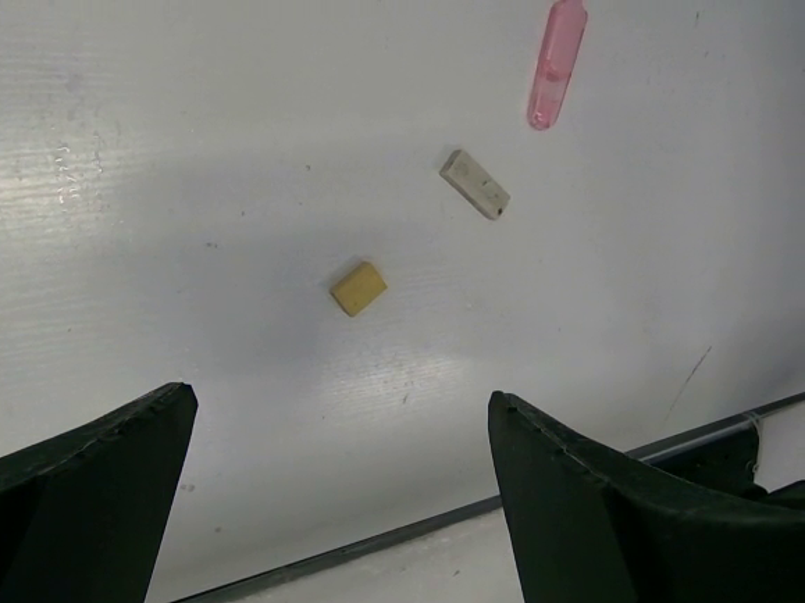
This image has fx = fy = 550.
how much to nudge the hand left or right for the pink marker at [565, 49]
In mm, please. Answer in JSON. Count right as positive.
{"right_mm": 147}
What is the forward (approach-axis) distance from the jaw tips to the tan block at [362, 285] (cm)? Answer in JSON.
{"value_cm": 17.6}
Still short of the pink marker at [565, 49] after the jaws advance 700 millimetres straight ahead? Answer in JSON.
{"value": false}
